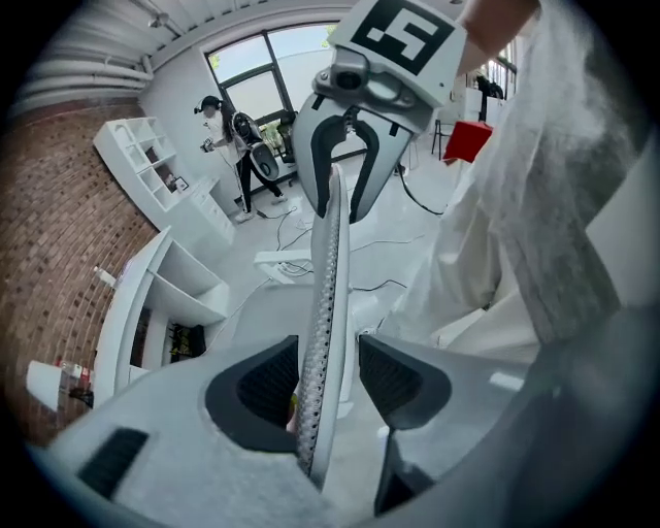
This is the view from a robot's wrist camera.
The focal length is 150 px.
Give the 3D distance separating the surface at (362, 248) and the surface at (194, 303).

1335mm.

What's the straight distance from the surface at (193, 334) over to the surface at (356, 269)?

1509mm.

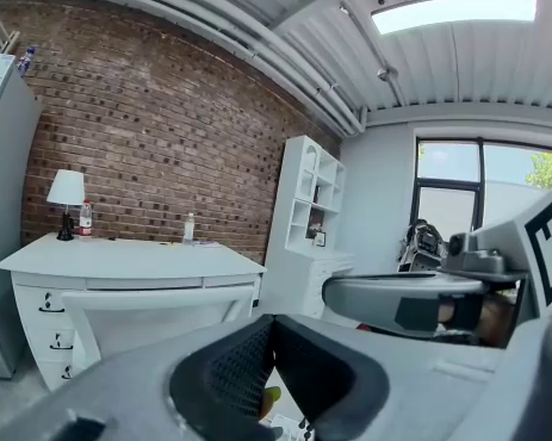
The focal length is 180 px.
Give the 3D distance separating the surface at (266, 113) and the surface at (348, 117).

1136mm.

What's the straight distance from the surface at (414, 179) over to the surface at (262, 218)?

2159mm.

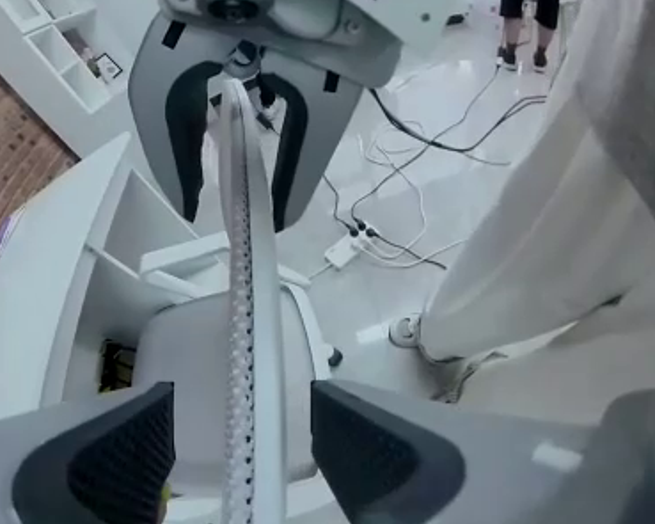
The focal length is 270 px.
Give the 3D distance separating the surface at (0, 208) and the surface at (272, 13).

1352mm.

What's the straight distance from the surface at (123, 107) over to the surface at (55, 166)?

496mm.

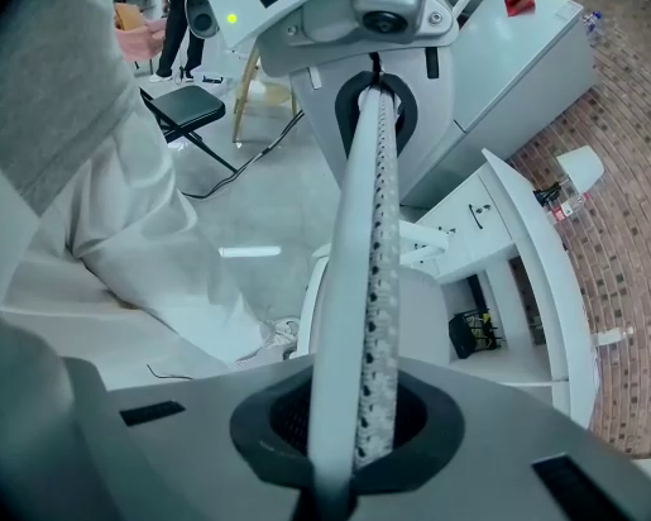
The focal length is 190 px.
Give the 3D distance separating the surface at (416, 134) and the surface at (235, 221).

1005mm.

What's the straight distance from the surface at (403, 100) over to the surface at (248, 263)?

912mm.

